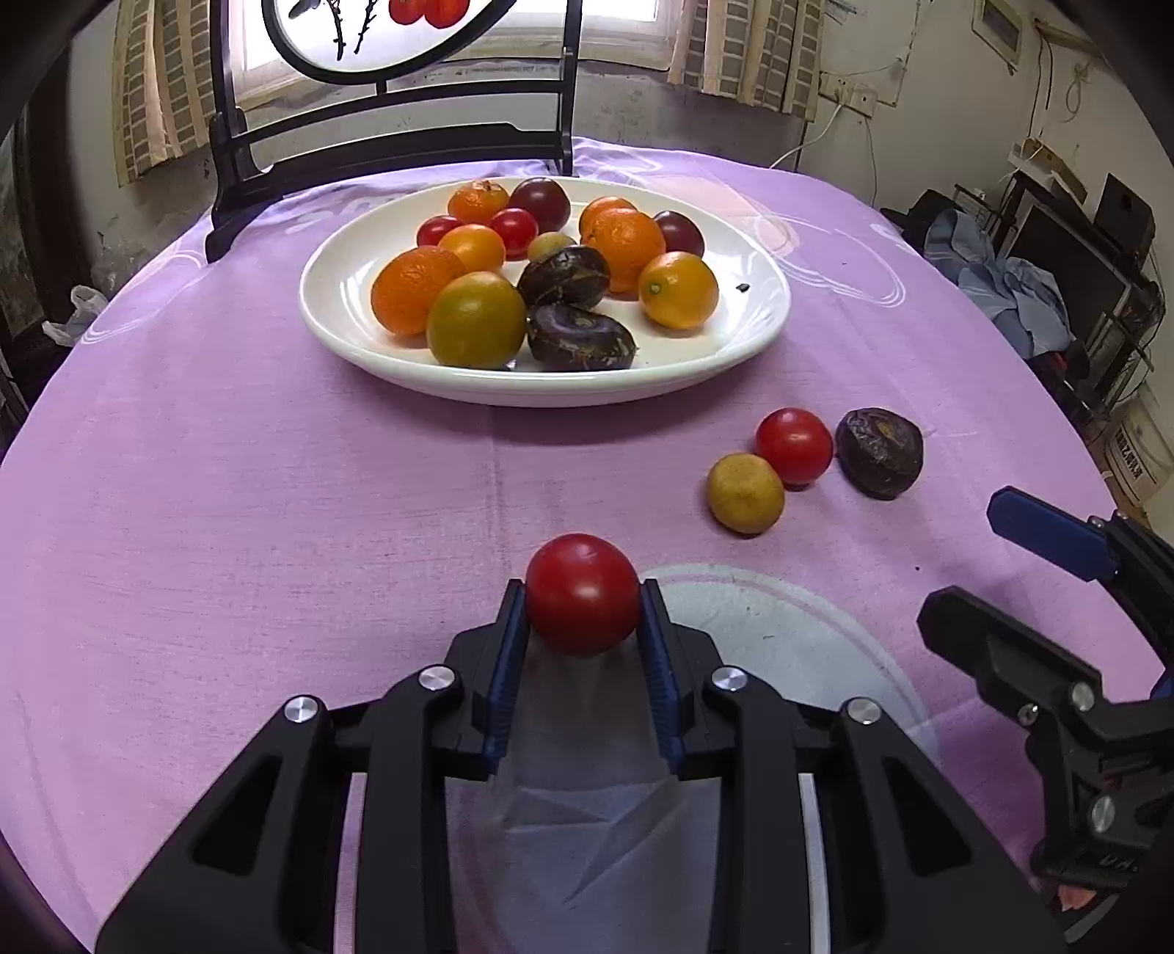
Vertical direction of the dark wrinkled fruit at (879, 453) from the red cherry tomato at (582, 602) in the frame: up
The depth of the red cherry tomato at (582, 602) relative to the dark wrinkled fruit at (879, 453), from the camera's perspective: closer.
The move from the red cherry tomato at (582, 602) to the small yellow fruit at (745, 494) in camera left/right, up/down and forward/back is 51 millimeters to the right, 25 millimeters up and 31 millimeters forward.
